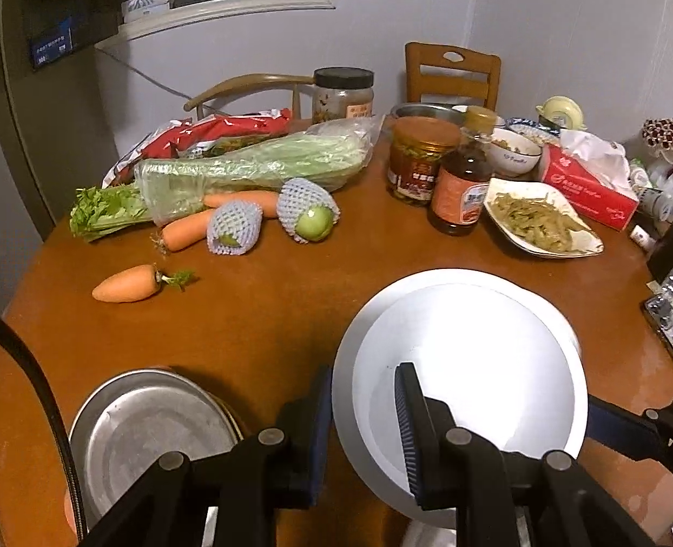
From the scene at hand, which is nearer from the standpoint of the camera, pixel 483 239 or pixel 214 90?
pixel 483 239

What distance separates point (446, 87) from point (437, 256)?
1032mm

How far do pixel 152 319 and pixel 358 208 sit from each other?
10.75 inches

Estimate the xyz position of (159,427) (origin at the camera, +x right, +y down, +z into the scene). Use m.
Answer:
(-0.126, 0.104, 0.189)

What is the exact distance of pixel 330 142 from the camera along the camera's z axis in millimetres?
385

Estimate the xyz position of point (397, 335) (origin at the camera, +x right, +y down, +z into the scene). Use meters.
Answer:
(0.027, 0.027, 0.142)

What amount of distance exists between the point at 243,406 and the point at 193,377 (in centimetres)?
5.2

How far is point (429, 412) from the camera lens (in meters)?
0.087

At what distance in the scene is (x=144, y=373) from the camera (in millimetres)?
195

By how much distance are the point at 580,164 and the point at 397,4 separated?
3.572 feet

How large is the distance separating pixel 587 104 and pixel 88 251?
1.266 metres

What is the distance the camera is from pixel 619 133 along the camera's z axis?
63.8 cm

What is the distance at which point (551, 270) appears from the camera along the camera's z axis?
0.344 metres

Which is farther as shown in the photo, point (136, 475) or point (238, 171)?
point (238, 171)

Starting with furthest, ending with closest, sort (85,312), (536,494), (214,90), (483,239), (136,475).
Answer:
(214,90) > (483,239) > (85,312) > (136,475) > (536,494)

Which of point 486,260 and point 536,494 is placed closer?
point 536,494

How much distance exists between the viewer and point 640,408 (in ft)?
0.685

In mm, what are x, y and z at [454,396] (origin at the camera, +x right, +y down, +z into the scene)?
(55, 58, 141)

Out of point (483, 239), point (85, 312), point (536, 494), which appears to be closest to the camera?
point (536, 494)

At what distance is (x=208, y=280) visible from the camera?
324 mm

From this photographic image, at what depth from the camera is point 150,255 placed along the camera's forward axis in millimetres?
350

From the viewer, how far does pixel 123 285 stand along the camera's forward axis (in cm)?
28.4

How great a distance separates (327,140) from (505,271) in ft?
0.858
